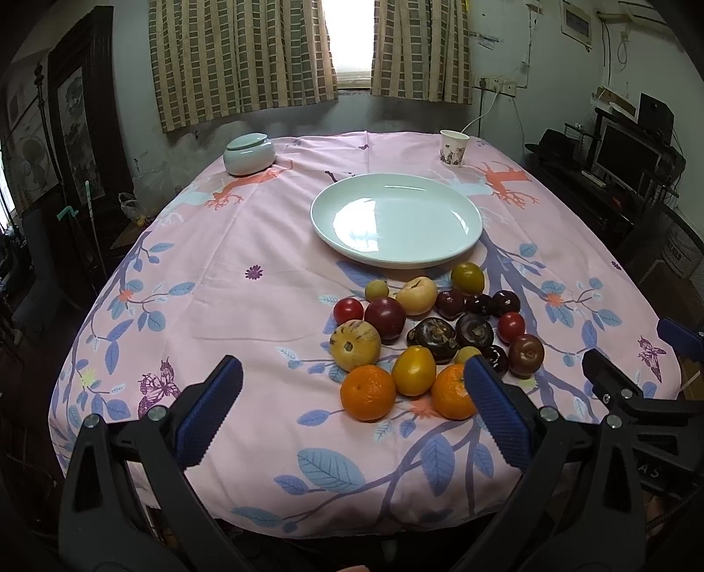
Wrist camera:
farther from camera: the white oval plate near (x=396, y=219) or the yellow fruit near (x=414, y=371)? the white oval plate
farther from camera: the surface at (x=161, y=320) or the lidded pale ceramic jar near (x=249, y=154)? the lidded pale ceramic jar near (x=249, y=154)
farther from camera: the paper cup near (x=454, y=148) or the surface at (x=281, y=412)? the paper cup near (x=454, y=148)
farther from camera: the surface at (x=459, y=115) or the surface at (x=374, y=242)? the surface at (x=459, y=115)
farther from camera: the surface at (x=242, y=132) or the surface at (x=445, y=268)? the surface at (x=242, y=132)
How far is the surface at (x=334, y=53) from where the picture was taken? 92.2 centimetres
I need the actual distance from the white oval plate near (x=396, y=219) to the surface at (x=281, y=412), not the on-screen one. 32.0 centimetres
